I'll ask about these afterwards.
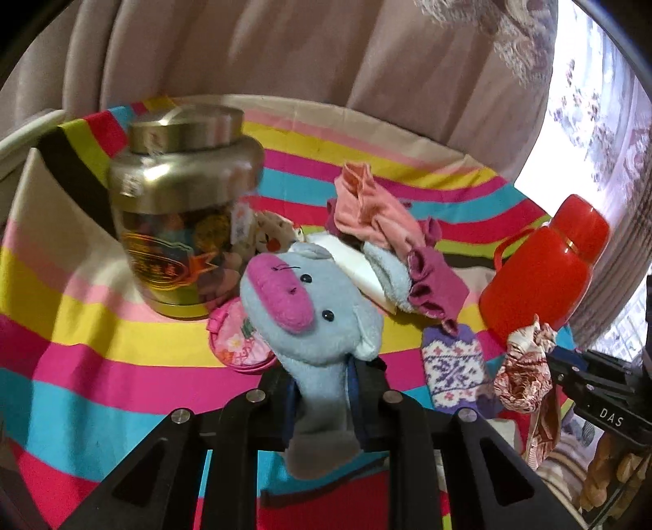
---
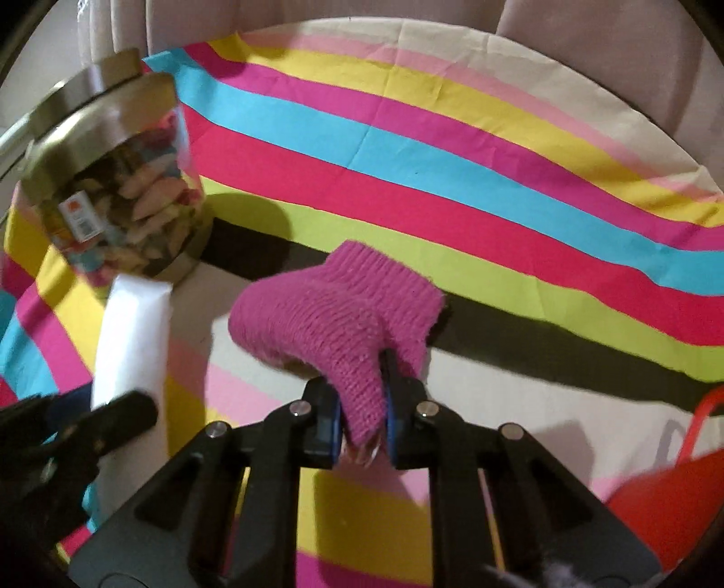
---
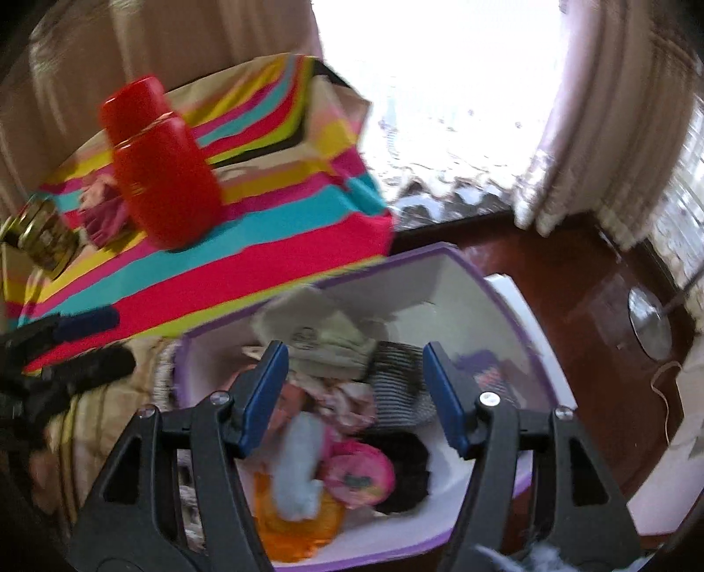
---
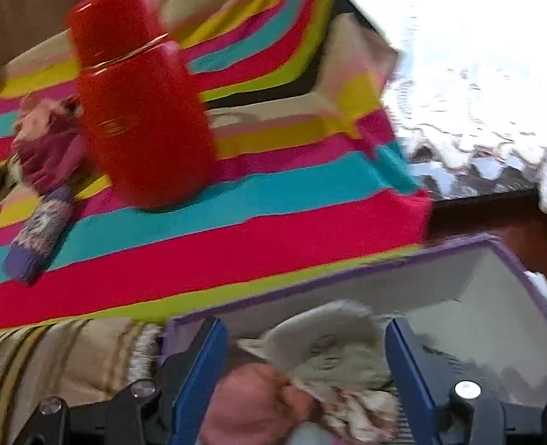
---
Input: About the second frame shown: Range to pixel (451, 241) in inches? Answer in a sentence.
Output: Relative to the camera, pixel (451, 241) sits at a depth of 8.3 in.
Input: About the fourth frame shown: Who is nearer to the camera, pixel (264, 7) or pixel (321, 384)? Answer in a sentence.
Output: Weighing pixel (264, 7) against pixel (321, 384) for camera distance, the nearer is pixel (321, 384).
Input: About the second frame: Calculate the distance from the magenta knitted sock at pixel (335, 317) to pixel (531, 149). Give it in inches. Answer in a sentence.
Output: The vector from the magenta knitted sock at pixel (335, 317) to pixel (531, 149) has a length of 11.6 in.
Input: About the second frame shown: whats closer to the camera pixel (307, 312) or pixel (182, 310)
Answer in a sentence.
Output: Between pixel (307, 312) and pixel (182, 310), the one closer to the camera is pixel (307, 312).
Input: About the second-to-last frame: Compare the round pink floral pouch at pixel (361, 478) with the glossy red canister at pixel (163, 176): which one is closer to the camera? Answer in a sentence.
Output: Weighing the round pink floral pouch at pixel (361, 478) against the glossy red canister at pixel (163, 176) for camera distance, the nearer is the round pink floral pouch.
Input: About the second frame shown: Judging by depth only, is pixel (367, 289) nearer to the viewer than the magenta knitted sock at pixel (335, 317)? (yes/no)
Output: no
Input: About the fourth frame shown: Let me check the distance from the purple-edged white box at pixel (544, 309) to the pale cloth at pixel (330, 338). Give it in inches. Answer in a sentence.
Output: distance from the purple-edged white box at pixel (544, 309) to the pale cloth at pixel (330, 338) is roughly 7.5 in
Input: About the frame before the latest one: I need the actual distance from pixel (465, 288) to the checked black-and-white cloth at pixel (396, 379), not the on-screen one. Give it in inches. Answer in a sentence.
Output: The Euclidean distance from pixel (465, 288) to the checked black-and-white cloth at pixel (396, 379) measures 4.8 in.
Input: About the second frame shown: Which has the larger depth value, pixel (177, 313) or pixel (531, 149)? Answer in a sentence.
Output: Comparing pixel (177, 313) with pixel (531, 149), the object at greater depth is pixel (531, 149).
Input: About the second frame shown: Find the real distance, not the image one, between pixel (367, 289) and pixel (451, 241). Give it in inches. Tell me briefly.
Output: The Euclidean distance from pixel (367, 289) to pixel (451, 241) measures 4.3 in.
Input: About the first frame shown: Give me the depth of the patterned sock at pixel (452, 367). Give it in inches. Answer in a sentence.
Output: Seen from the camera, the patterned sock at pixel (452, 367) lies at a depth of 8.3 in.
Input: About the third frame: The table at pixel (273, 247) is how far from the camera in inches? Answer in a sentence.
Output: From the look of it, the table at pixel (273, 247) is 11.8 in from the camera.
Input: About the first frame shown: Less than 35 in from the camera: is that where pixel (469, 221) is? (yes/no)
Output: yes
